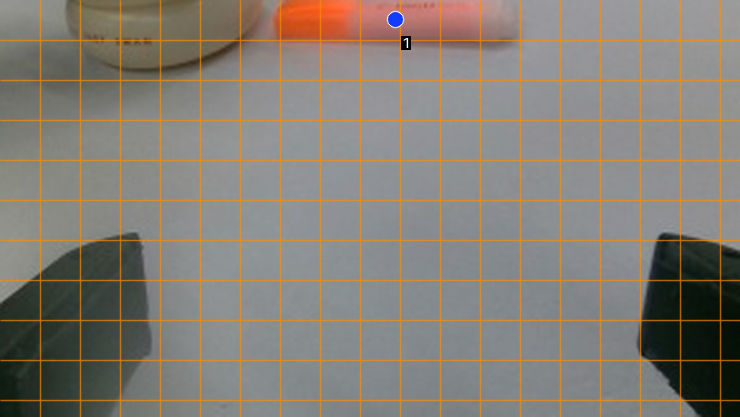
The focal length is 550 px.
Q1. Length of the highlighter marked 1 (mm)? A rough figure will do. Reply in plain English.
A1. I'd put the highlighter marked 1 at 119 millimeters.

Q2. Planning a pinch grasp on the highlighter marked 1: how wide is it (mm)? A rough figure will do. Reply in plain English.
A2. About 20 millimeters.

